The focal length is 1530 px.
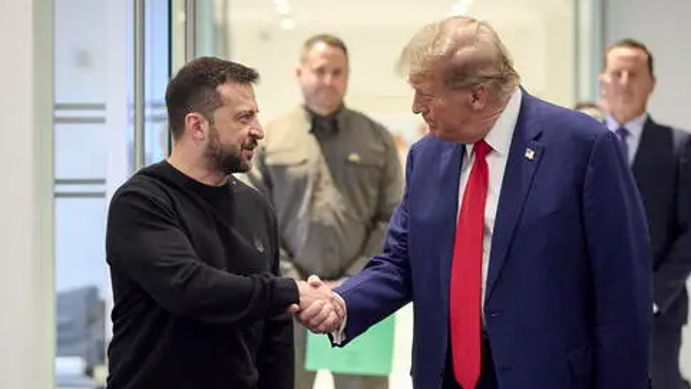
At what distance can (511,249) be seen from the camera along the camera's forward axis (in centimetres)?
318

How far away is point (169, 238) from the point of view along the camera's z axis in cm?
311

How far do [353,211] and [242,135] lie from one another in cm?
250

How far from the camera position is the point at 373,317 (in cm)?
350

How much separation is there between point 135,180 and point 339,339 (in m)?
0.62

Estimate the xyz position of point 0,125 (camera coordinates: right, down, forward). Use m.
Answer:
(-0.95, -0.19, 4.23)

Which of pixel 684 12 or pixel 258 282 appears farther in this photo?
pixel 684 12

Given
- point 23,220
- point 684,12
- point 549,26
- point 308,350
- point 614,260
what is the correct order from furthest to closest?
point 549,26
point 684,12
point 308,350
point 23,220
point 614,260

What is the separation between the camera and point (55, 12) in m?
4.43

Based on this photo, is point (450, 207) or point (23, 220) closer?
point (450, 207)

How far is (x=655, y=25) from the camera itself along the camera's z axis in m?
8.49

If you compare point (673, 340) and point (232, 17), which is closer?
point (673, 340)

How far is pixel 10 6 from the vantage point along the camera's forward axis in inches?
167

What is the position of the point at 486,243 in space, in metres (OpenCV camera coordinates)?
(0.30, 0.10, 3.26)

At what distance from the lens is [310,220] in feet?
18.9

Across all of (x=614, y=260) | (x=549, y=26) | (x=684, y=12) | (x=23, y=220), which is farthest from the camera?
(x=549, y=26)

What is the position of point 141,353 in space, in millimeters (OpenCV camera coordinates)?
(-425, 331, 3175)

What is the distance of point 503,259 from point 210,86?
746 mm

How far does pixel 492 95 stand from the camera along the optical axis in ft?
10.8

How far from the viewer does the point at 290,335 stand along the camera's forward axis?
3.44m

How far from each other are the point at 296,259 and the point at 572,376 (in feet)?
8.68

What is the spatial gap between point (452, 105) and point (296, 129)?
2.63 meters

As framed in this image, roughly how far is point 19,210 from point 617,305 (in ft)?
5.96
